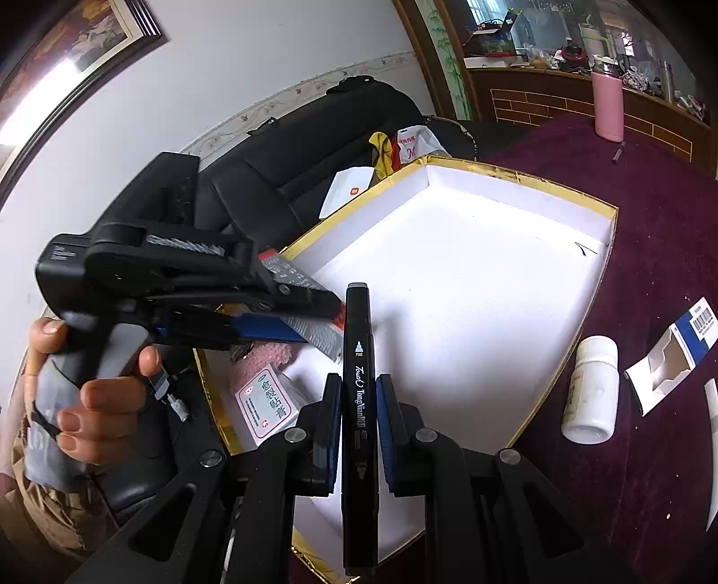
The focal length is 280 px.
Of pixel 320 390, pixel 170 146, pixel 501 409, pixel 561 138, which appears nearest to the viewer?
pixel 501 409

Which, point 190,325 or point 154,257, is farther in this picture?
point 190,325

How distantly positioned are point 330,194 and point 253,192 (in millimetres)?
288

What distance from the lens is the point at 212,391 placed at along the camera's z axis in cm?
18.0

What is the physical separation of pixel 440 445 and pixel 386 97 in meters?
1.411

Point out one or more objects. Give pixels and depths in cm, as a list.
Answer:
- marker [356, 404]: 10.8 cm

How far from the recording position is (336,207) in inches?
36.49

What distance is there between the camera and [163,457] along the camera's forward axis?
57.0cm

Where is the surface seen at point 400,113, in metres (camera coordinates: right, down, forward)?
(0.221, -0.944, 1.062)

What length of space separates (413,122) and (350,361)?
4.558 ft

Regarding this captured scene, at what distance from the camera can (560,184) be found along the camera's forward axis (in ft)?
0.566

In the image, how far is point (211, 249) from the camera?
0.101 meters

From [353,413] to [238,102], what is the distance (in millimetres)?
1321

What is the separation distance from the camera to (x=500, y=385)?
0.473 feet

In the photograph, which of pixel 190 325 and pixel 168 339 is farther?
pixel 190 325

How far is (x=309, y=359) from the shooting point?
0.207 metres

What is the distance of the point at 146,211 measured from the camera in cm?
10.8

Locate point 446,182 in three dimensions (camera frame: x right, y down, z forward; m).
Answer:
(0.105, -0.146, 0.277)
